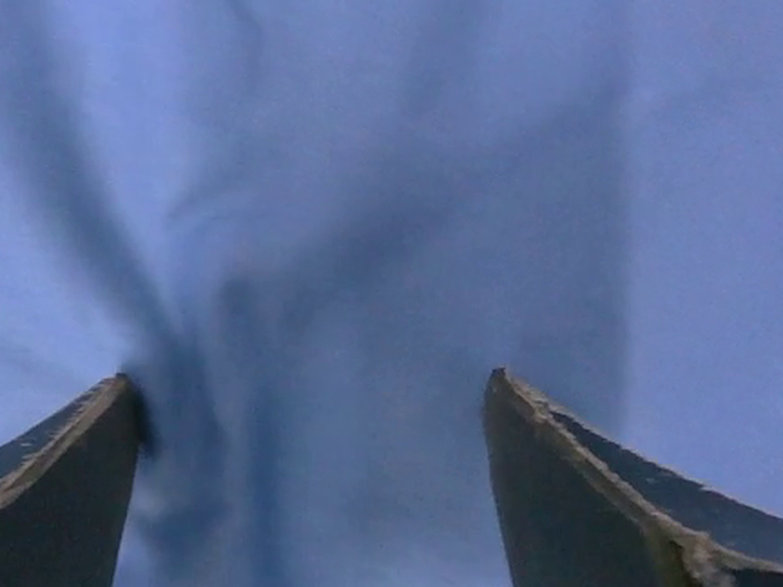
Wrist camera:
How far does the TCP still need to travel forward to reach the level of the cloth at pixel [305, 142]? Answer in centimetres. 3.7
